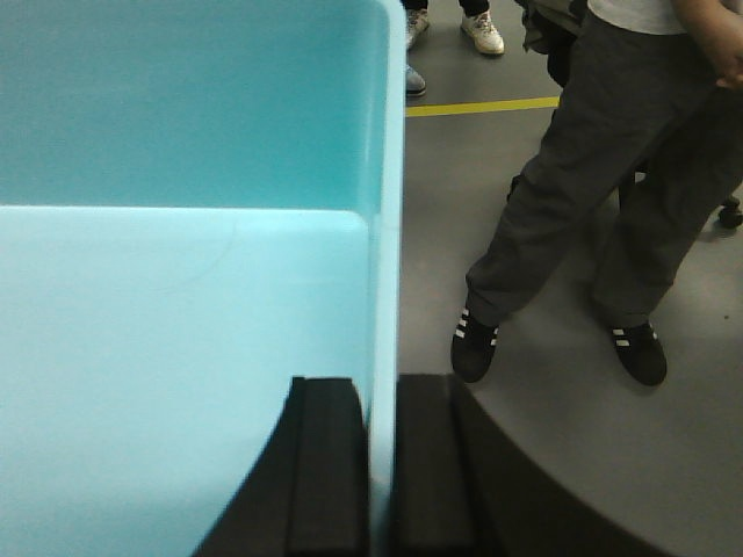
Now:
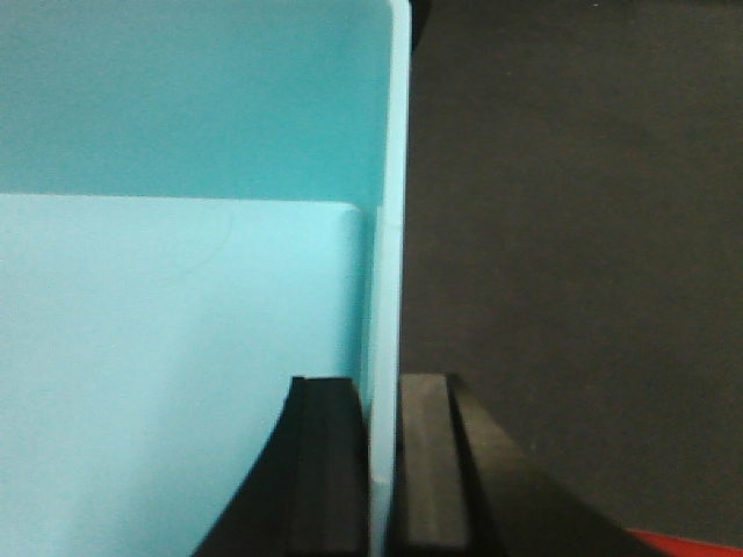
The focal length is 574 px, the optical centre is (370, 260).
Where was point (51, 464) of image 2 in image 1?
[155, 403]
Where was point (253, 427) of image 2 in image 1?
hidden
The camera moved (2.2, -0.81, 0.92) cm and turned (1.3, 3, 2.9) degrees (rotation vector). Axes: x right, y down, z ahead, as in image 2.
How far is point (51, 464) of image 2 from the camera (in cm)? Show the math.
In image 1: (155, 403)
Lens distortion: small
With the camera's turn undone = (155, 403) rotated by (-1.3, -3, -2.9) degrees = (127, 432)
Disparity in x = 127 - 51 = 76 px
Pixels from centre = 127 - 370 = -243 px
Depth = (focal length × move right - pixels from centre × move ahead) / disparity = (574 × 2.2 - (-243) × 0.92) / 76 = (1262.8 - (-223.56)) / 76 = 1486.36 / 76 = 19.6 cm
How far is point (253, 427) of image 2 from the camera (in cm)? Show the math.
In image 1: hidden, so can't triangulate
Depth ≈ 20.9 cm
